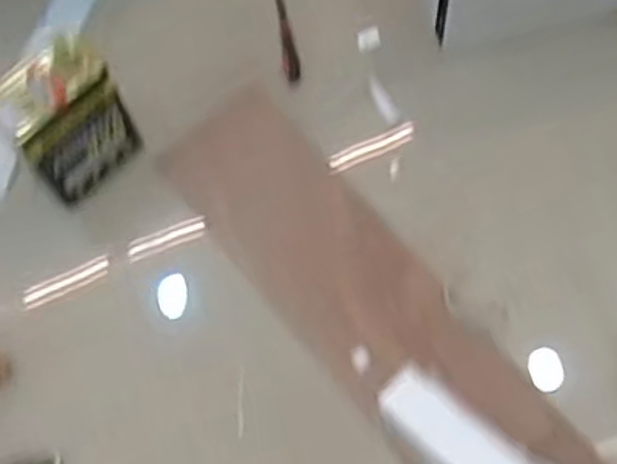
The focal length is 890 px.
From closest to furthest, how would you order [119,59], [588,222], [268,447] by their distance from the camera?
1. [268,447]
2. [588,222]
3. [119,59]

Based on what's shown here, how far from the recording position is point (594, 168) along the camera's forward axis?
1381mm

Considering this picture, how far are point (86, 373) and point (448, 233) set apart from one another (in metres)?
0.593

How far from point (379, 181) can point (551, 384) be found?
0.399 meters

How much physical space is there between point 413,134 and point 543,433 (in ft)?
1.602

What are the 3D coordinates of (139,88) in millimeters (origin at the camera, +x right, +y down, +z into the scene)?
(-276, -234, 1451)

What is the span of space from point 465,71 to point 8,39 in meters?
0.766

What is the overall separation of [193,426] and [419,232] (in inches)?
18.01

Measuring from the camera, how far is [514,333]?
1274 millimetres

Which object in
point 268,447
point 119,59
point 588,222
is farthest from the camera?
point 119,59

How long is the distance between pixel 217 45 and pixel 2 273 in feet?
1.661

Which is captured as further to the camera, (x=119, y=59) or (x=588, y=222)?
(x=119, y=59)

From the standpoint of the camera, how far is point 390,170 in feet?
4.580

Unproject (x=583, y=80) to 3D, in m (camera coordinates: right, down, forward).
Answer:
(0.450, -0.246, 1.439)

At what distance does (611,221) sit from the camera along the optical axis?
1334mm

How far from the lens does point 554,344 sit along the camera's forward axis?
49.52 inches

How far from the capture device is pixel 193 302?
4.596ft

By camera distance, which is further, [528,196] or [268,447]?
[528,196]

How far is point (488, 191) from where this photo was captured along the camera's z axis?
4.530 feet

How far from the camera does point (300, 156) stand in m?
1.434

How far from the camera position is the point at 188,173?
1432mm

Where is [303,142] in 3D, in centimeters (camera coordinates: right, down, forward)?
(-0.7, -14.5, 143.9)
